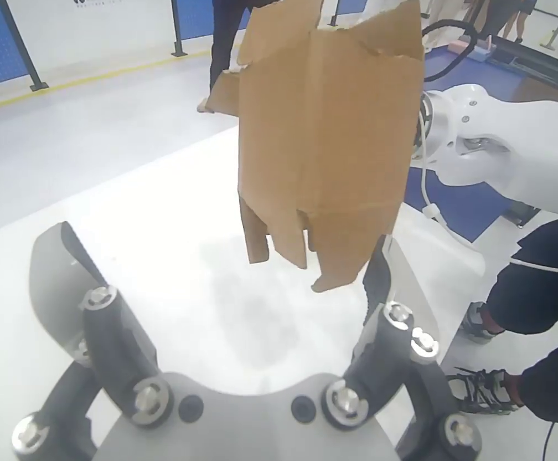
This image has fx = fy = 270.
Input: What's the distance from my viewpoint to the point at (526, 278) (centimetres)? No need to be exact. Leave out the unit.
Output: 75
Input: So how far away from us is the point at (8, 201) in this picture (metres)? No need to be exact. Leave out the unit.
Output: 1.31
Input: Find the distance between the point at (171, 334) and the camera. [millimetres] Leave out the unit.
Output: 323
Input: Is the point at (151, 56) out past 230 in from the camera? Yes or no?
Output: no
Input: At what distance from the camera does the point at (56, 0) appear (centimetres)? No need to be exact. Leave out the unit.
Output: 190
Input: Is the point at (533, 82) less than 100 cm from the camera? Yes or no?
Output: yes
